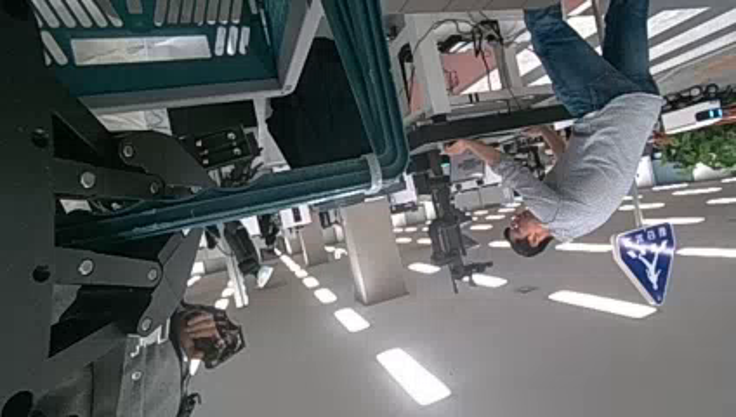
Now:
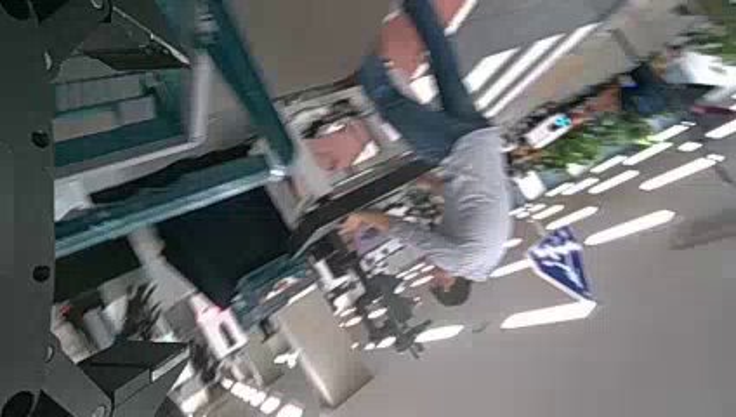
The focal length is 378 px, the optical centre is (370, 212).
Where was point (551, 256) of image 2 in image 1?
[638, 249]
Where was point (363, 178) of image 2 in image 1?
[482, 108]
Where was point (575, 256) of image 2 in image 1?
[663, 258]
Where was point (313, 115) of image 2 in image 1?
[453, 28]
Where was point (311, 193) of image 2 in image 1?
[429, 108]
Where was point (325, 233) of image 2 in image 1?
[427, 150]
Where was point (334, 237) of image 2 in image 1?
[434, 156]
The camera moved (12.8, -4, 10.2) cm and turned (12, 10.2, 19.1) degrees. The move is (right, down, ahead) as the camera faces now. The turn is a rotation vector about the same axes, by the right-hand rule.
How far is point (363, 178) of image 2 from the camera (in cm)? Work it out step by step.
Same point in image 1: (482, 108)
Lens distortion: small
With the camera's turn undone = (482, 108) rotated by (-12, -10.2, -19.1) degrees = (385, 172)
Disparity in x = 385 - 363 = 22 px
Pixels from centre = 385 - 370 = 15 px
Depth = (focal length * move right - pixels from centre * move ahead) / disparity = (378 * 12.8 - 15 * 10.2) / 22 = (4838.4 - 153) / 22 = 4685.4 / 22 = 213.0 cm
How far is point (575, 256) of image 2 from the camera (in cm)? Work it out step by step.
Same point in image 1: (663, 258)
Lens distortion: small
With the camera's turn undone = (663, 258) rotated by (-12, -10.2, -19.1) degrees = (584, 249)
Disparity in x = 584 - 575 = 9 px, too small to triangulate
Depth by eye: about 250.8 cm
